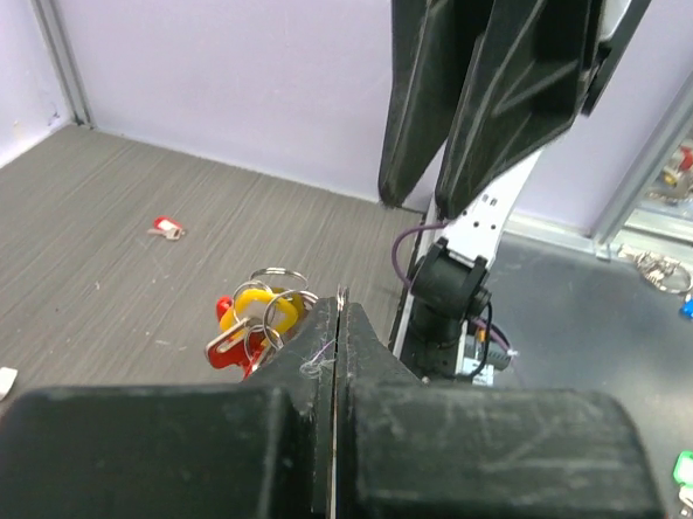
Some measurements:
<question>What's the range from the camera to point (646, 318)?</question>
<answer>Point (646, 318) sits about 671mm away.</answer>
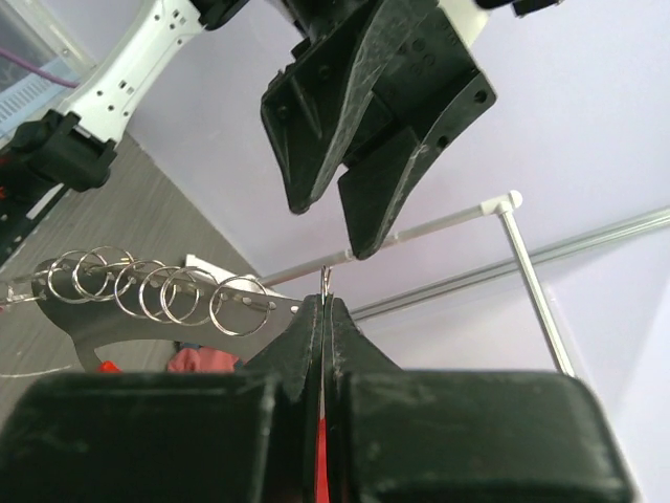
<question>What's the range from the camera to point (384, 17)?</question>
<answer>Point (384, 17) sits about 182mm away.</answer>
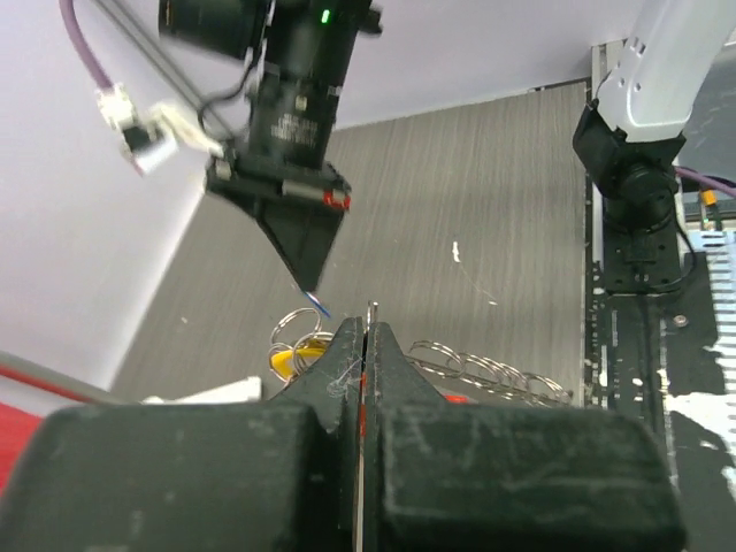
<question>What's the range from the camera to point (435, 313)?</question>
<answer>Point (435, 313) sits about 546mm away.</answer>
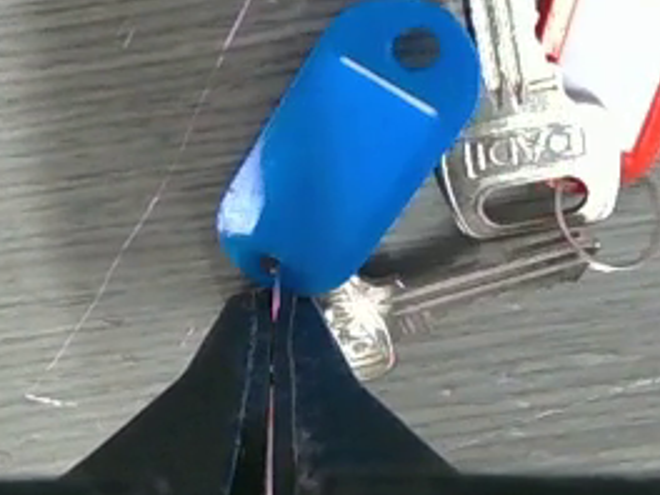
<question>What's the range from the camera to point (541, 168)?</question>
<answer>Point (541, 168) sits about 138mm away.</answer>
